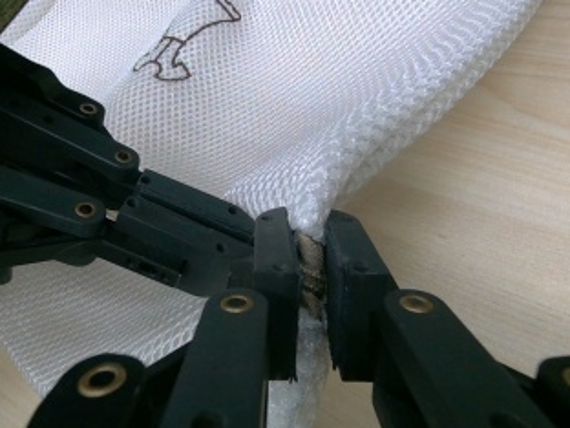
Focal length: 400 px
Depth check: which is nearer the camera, pixel column 543, row 264 or pixel column 35, row 203?
pixel column 35, row 203
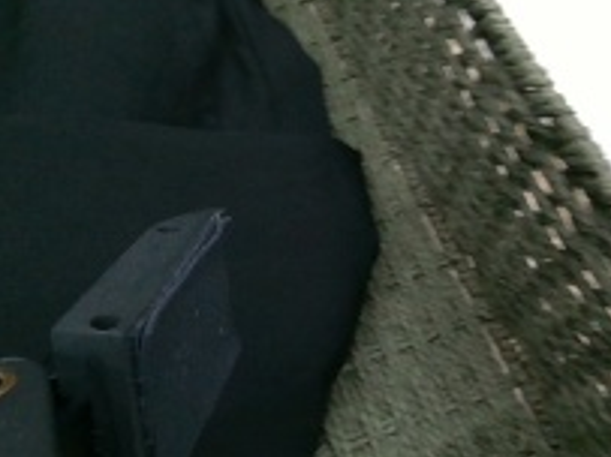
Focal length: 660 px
Depth check: which is nearer the camera, the black garment at column 55, row 166 or the basket wall at column 477, row 347?
black garment
